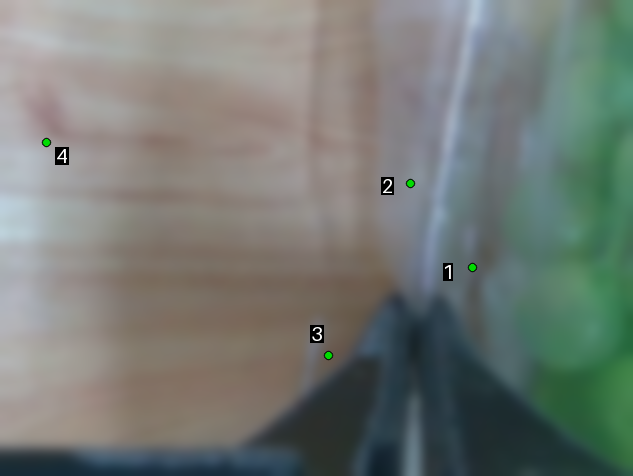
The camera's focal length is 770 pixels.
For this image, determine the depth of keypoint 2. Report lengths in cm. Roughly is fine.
14 centimeters
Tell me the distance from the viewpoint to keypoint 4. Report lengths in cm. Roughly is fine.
13 centimeters
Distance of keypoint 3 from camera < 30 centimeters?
Yep
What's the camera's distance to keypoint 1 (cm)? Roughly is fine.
14 centimeters
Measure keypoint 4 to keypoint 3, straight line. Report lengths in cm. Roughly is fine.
6 centimeters
